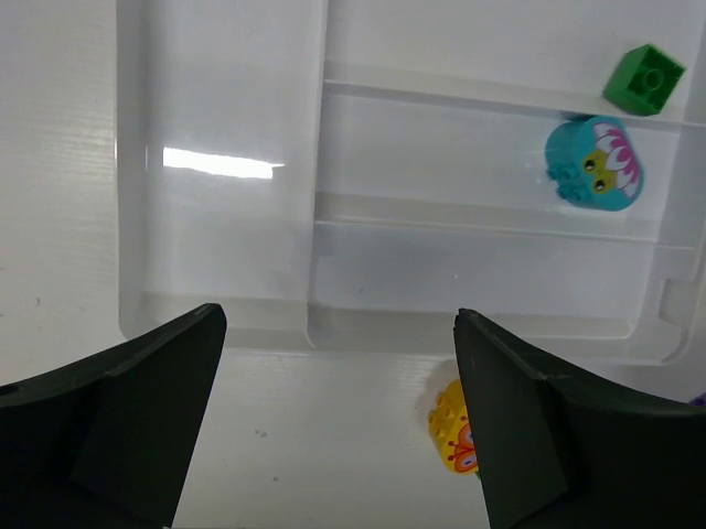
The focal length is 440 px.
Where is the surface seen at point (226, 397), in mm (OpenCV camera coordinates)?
(-91, 92, 310)

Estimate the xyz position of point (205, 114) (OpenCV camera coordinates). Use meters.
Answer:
(-0.092, -0.096, 0.268)

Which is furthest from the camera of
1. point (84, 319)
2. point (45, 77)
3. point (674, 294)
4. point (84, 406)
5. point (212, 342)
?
point (674, 294)

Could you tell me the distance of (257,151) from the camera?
277 millimetres

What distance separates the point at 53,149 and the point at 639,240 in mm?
404

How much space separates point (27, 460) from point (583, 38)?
35.1cm

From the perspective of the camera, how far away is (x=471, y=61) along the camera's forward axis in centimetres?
28.0

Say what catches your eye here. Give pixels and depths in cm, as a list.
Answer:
- green cube [643,78]: 27.5 cm

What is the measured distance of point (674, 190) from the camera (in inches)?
12.27

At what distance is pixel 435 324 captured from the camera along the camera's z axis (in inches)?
12.41

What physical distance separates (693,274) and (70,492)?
1.183 ft

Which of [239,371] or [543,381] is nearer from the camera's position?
[543,381]

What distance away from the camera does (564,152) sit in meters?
0.28

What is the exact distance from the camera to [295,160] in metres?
0.28

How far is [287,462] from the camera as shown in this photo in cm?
32.7

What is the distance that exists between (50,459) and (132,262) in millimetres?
220

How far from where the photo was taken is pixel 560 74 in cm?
28.9

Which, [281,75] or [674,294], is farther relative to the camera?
[674,294]
